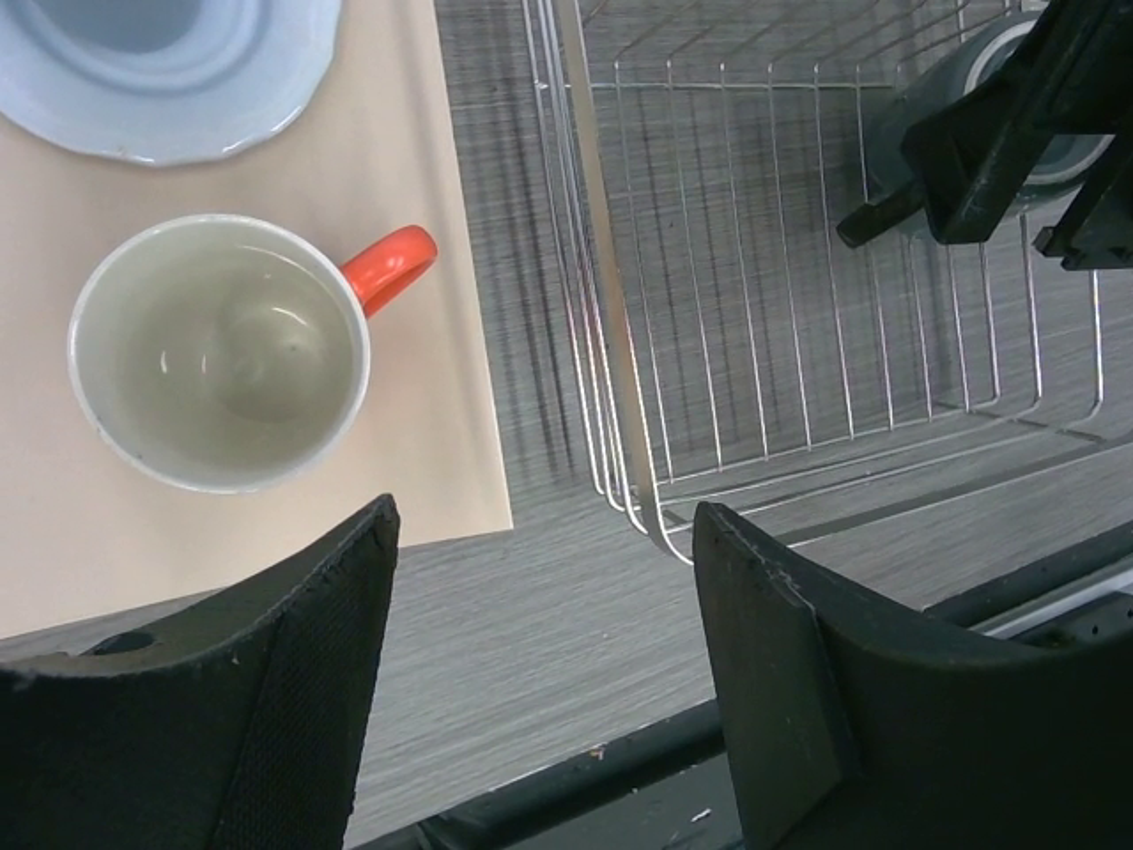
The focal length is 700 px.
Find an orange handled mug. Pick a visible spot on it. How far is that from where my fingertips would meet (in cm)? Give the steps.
Where the fingertips would meet: pixel (552, 514), depth ≈ 14.9 cm
Orange handled mug: pixel (222, 355), depth ≈ 29.0 cm
Forward = object depth − fingertip depth = 29.0 − 14.9 = 14.1 cm
Right of the fingertips ≈ -14.2 cm
Down from the fingertips ≈ -4.9 cm
Straight-line distance = √(forward² + right² + down²) = √(14.1² + (-14.2)² + (-4.9)²) = 20.6 cm
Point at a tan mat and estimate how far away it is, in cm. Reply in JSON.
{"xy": [213, 532], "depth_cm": 29.3}
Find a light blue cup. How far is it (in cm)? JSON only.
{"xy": [933, 89], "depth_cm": 32.7}
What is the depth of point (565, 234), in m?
0.350
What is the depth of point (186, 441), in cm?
23.4
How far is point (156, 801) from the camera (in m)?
0.061
